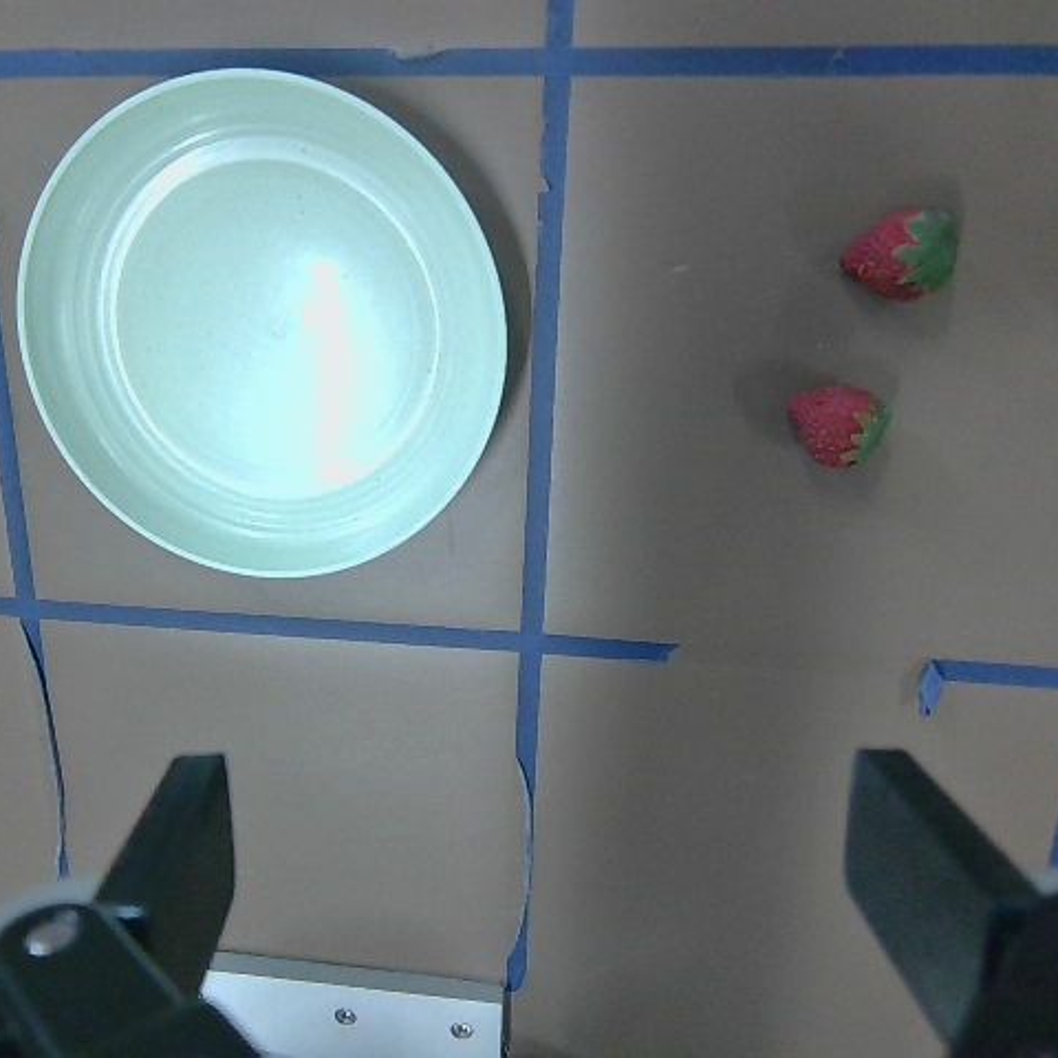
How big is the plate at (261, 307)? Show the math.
Physical size ≈ 19.6 cm
Edge pixels: (262, 71), (262, 574)
Size in the image = 574 − 71 = 503 px
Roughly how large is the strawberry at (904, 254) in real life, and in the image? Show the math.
Physical size ≈ 3.8 cm
Edge pixels: (843, 254), (955, 254)
Size in the image = 955 − 843 = 112 px
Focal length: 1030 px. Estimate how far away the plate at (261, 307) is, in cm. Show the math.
Depth = focal length × physical size / size in the image = 1030 × 19.6 / 503 = 40.1 cm
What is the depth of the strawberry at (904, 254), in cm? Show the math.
Depth = focal length × physical size / size in the image = 1030 × 3.8 / 112 = 34.9 cm
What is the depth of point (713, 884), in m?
0.48
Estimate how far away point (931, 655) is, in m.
0.43
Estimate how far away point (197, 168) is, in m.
0.40
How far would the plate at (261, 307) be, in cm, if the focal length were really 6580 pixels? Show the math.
Depth = focal length × physical size / size in the image = 6580 × 19.6 / 503 = 256.4 cm
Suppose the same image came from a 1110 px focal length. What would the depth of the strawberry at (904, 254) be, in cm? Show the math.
Depth = focal length × physical size / size in the image = 1110 × 3.8 / 112 = 37.7 cm
